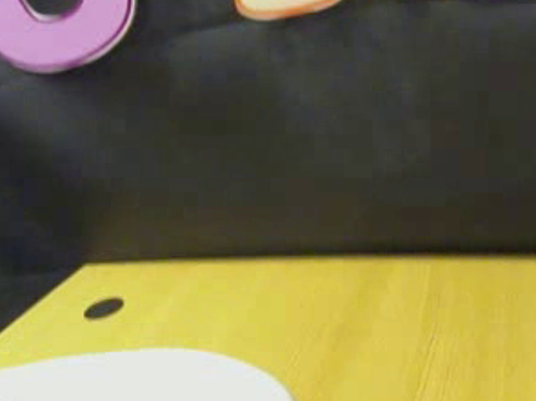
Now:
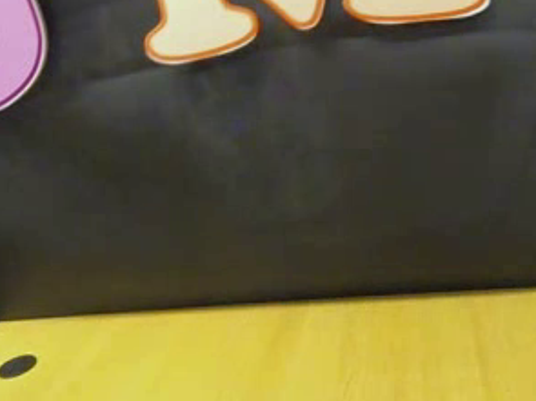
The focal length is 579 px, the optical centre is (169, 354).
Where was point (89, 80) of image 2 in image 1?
[179, 33]
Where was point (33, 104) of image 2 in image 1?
[123, 55]
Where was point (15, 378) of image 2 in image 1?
[102, 319]
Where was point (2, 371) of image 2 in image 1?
[89, 312]
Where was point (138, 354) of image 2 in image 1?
[226, 304]
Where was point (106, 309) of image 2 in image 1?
[194, 258]
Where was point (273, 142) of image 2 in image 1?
[365, 98]
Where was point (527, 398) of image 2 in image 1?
out of view
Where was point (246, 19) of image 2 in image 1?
out of view
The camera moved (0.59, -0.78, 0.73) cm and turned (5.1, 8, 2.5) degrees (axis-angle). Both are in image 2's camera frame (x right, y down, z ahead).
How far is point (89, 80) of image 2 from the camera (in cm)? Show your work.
In image 1: (179, 33)
Lens distortion: too large to triangulate
Depth by eye ≈ 59.8 cm
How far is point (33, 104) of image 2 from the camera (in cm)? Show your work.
In image 1: (123, 55)
Lens distortion: too large to triangulate
Depth by eye ≈ 63.3 cm
